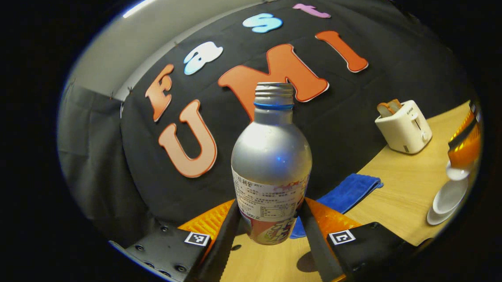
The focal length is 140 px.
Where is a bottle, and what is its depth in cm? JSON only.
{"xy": [271, 156], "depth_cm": 7.8}
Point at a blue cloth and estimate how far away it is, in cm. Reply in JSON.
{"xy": [358, 185], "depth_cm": 33.5}
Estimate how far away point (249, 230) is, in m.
0.12
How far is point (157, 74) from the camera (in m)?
0.57
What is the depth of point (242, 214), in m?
0.11
